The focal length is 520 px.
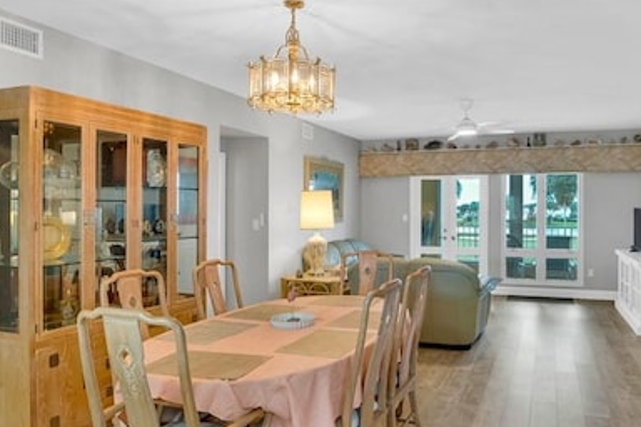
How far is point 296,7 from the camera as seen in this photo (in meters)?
3.00

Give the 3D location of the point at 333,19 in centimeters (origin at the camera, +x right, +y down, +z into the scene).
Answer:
(9, -118, 321)

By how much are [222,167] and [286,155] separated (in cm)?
78

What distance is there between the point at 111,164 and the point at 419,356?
3.06m

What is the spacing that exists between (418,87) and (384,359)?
10.2 ft

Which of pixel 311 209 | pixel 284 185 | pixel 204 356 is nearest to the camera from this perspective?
pixel 204 356

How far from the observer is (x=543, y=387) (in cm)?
380

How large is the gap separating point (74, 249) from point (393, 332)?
2036 millimetres

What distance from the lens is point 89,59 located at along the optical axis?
3.89m

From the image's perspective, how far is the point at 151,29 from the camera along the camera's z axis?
3564 millimetres

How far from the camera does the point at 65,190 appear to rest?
3.34 metres

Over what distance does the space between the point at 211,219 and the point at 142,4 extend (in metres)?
2.24

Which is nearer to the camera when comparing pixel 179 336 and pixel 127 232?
pixel 179 336

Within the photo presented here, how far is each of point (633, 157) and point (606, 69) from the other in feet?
11.7

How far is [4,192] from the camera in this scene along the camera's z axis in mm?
3223

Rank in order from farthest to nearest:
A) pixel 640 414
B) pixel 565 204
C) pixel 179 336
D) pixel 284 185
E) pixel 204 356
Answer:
pixel 565 204 → pixel 284 185 → pixel 640 414 → pixel 204 356 → pixel 179 336

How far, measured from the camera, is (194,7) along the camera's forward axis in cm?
315

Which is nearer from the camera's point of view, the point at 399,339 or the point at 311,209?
the point at 399,339

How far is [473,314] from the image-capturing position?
483 cm

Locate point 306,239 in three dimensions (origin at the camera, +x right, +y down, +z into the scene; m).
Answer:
(-0.15, 0.34, 6.95)

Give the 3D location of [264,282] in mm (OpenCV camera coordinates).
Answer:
(-598, 779, 6058)

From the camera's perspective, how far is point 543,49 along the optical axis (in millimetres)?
3613
